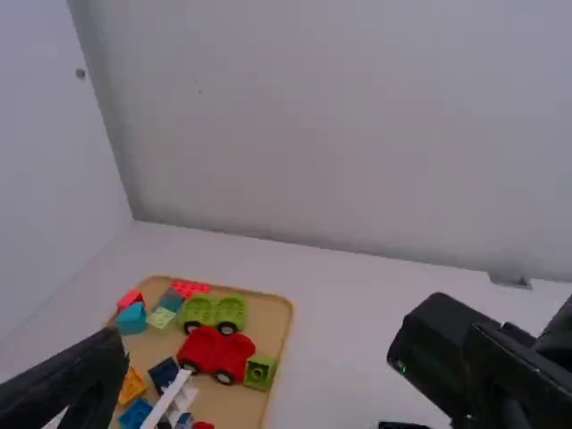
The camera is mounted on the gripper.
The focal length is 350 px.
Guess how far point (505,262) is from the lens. 25.1 inches
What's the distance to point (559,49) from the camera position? 17.9 inches
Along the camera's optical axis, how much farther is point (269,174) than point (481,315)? 16.4 inches
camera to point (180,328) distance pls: 19.7 inches
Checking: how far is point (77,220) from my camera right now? 23.8 inches
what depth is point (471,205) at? 23.4 inches
